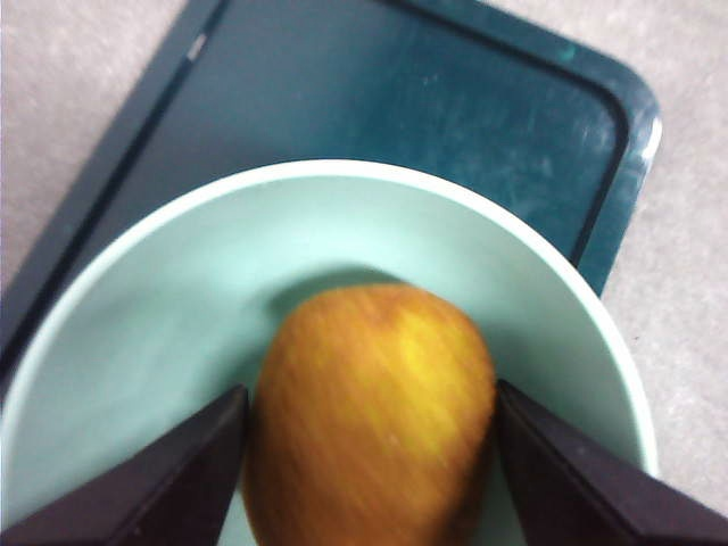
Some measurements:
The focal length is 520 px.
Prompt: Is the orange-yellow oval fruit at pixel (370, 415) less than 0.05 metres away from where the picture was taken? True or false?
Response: false

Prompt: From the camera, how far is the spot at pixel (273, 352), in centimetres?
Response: 12.0 centimetres

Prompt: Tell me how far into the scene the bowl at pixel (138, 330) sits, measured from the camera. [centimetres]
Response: 12.3 centimetres

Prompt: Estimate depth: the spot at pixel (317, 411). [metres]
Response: 0.104 metres

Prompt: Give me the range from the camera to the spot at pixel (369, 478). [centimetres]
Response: 9.8 centimetres

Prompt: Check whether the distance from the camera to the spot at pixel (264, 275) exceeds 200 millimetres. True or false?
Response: false

